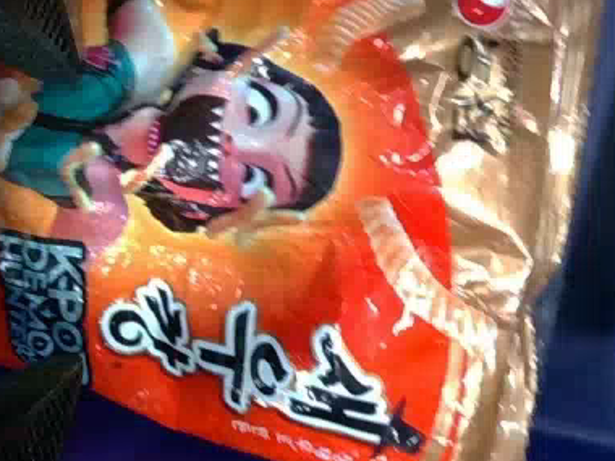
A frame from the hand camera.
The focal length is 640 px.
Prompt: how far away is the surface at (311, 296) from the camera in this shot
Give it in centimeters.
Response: 17.2 cm

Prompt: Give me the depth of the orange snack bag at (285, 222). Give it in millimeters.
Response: 168 mm

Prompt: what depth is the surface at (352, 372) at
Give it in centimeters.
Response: 17.4 cm

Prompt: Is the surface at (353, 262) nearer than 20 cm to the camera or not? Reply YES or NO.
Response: YES

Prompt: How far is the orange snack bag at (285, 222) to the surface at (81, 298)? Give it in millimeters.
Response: 73 mm

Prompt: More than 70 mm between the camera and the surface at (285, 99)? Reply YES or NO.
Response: YES

